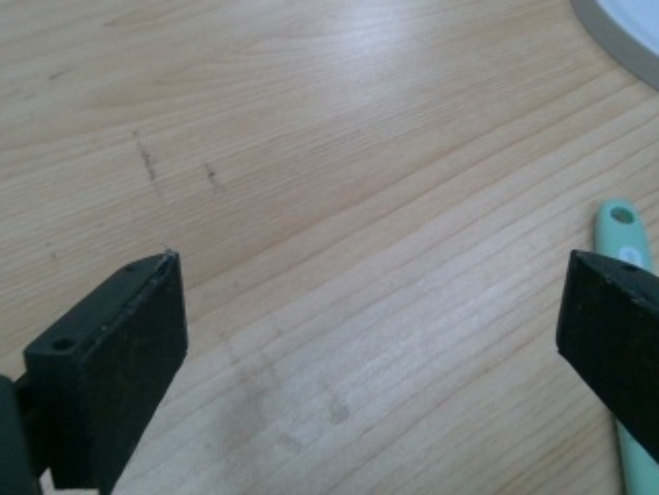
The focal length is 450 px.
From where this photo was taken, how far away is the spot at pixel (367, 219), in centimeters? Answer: 16.7
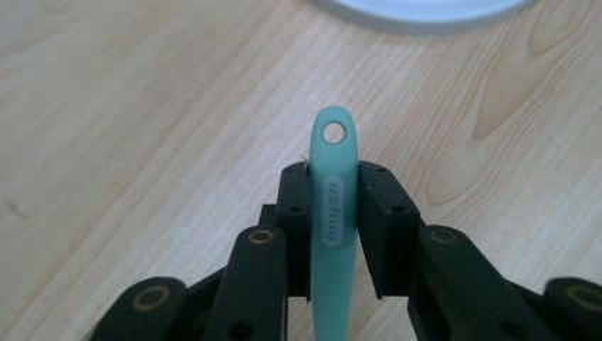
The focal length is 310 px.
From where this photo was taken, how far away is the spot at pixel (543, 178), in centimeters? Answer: 15.8
